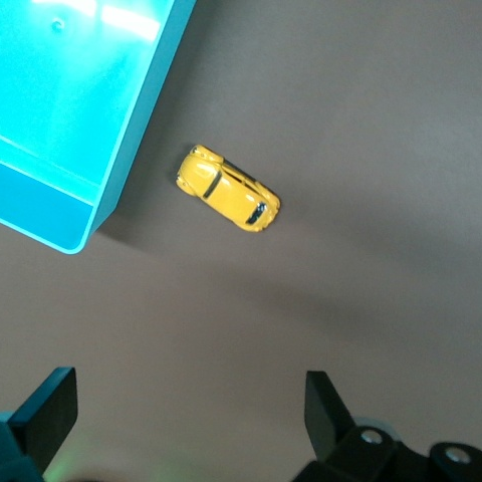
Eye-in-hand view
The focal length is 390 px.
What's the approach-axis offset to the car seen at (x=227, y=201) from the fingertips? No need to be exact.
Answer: About 22 centimetres along the axis.
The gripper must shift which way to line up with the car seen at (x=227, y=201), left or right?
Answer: The answer is right.
